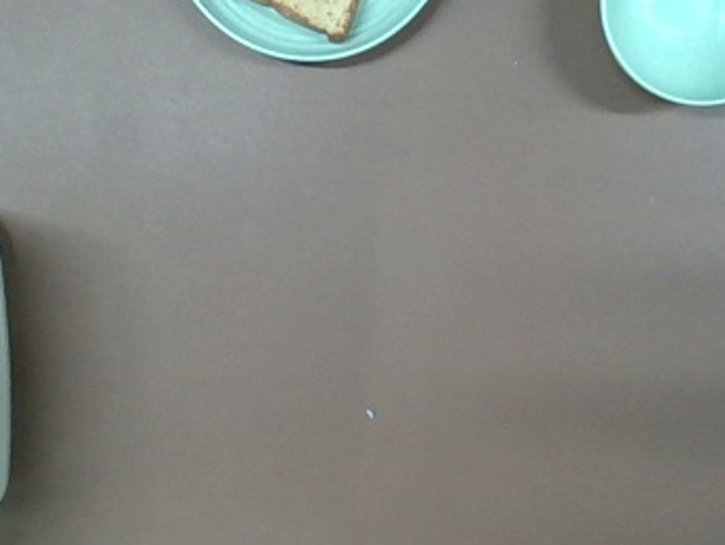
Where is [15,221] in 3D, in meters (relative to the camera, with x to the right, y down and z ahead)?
(-0.257, -0.037, 0.617)

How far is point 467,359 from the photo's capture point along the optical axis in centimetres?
60.8

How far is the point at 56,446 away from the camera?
636 mm

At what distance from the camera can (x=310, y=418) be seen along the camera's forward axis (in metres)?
0.620

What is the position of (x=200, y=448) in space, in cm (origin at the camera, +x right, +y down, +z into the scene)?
(-12.4, 13.5, 62.9)

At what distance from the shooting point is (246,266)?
2.001ft

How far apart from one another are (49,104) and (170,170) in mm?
99

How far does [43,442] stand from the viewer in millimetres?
636

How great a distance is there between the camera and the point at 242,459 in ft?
2.060

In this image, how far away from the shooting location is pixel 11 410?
0.634 metres

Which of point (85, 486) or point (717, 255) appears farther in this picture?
point (85, 486)

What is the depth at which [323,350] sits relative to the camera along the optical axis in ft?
2.014

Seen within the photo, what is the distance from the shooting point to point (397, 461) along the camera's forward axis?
2.034ft

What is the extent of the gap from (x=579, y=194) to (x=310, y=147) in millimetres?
196

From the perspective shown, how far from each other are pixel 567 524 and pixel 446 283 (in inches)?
8.23

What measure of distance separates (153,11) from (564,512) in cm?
47.7

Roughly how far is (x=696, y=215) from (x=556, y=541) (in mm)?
267

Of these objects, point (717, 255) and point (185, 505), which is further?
point (185, 505)

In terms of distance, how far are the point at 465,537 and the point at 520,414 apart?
10.6 centimetres

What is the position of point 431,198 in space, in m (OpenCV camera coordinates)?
(0.050, -0.053, 0.596)
